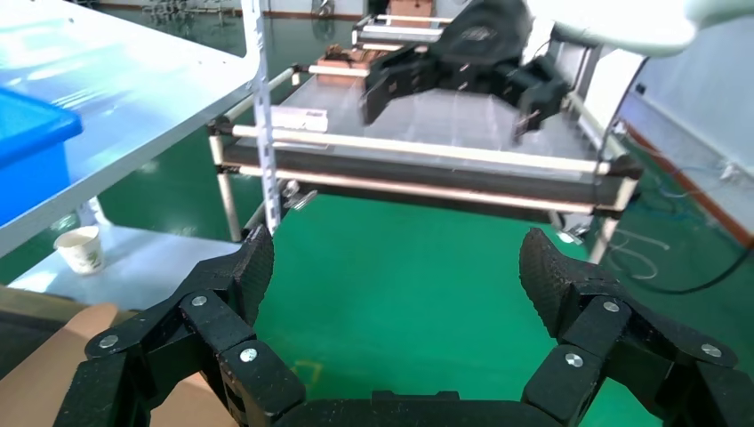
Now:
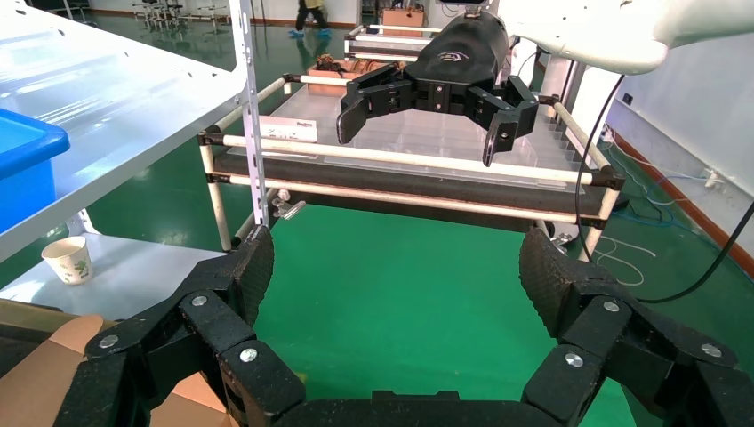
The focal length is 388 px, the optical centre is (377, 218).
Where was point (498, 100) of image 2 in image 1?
[524, 79]
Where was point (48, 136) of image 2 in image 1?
[60, 120]
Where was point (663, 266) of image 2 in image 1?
[677, 259]
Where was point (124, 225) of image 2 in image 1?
[135, 216]
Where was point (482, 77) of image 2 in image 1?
[508, 55]
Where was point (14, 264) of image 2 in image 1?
[27, 255]
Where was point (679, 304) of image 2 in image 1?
[693, 298]
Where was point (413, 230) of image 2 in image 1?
[425, 221]
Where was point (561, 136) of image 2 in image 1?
[575, 126]
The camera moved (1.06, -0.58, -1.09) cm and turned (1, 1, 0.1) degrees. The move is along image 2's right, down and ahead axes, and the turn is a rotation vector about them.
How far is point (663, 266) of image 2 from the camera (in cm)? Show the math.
In image 1: (677, 259)
Lens distortion: small
With the camera's turn undone = (677, 259) rotated by (-1, -1, -0.1) degrees = (667, 265)
Parallax in x = 667 − 663 = 4 px, too small to triangulate
Estimated depth ≈ 196.3 cm
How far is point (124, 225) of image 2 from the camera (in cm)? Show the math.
In image 1: (135, 216)
Lens distortion: small
With the camera's turn undone = (135, 216) rotated by (-1, -1, -0.1) degrees = (125, 223)
Parallax in y = 223 − 225 = -2 px, too small to triangulate
Estimated depth ≈ 200.7 cm
